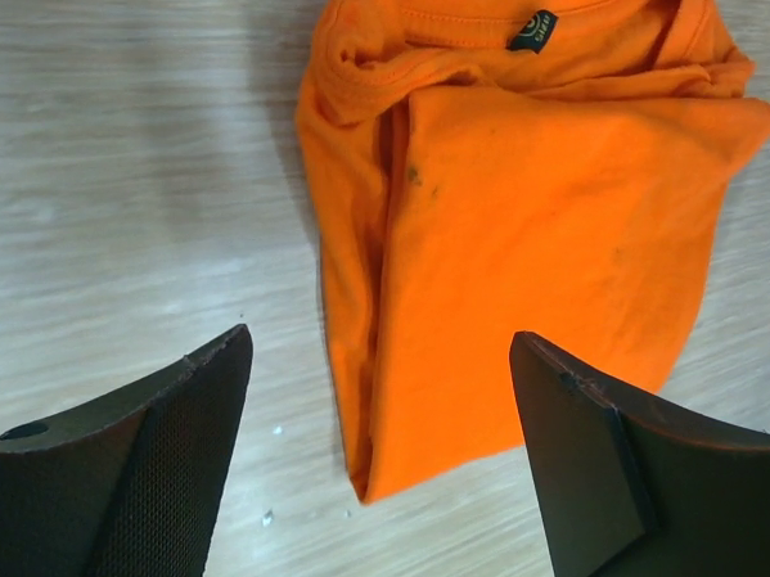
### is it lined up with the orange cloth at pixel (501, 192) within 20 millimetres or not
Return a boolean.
False

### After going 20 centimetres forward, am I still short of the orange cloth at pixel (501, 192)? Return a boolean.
False

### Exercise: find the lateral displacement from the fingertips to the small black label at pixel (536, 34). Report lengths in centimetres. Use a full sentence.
Taken left-right from the claw, the small black label at pixel (536, 34) is located 6.0 centimetres to the right.

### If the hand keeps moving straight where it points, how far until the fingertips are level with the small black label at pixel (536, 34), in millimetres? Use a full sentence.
The remaining forward travel before the fingers are even with the small black label at pixel (536, 34) is 118 millimetres.

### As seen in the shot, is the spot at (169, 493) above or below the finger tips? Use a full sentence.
The spot at (169, 493) appears below the finger tips in the shot.

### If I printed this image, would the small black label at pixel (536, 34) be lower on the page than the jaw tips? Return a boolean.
False.

